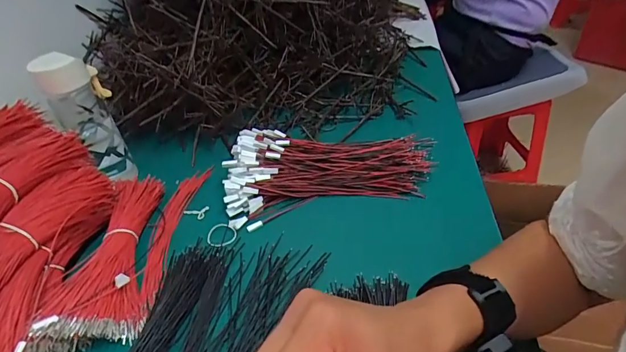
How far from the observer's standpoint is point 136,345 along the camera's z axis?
14.08 inches

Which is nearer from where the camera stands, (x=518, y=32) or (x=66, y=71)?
(x=66, y=71)

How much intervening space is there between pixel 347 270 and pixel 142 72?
39.9 centimetres

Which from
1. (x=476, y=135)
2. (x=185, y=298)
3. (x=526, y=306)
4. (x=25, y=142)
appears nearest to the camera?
(x=526, y=306)

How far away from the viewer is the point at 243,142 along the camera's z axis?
0.536 meters

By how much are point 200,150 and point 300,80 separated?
0.198 m

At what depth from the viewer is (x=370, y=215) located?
513mm

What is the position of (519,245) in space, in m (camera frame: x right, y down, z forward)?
(0.181, 0.061, 0.346)

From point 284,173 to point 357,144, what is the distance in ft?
0.376

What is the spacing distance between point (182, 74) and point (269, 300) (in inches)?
12.87

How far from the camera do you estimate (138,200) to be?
0.500 metres

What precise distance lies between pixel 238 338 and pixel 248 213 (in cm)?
16.8

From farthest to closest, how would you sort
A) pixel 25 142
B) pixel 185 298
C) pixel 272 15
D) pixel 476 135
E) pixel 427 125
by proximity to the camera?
pixel 476 135 → pixel 427 125 → pixel 272 15 → pixel 25 142 → pixel 185 298

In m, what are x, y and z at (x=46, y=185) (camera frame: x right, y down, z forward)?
(-0.290, 0.010, 0.430)

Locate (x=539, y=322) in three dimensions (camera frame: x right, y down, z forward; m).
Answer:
(0.190, 0.123, 0.332)

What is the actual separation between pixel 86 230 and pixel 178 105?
214 mm

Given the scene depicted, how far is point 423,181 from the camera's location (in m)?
0.524

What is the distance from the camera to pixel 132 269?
430 mm

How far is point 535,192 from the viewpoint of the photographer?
110.6 cm

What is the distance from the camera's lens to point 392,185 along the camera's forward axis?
20.45 inches

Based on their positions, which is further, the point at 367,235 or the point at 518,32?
the point at 518,32

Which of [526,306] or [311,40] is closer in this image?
[526,306]

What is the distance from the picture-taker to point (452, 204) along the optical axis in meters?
0.510
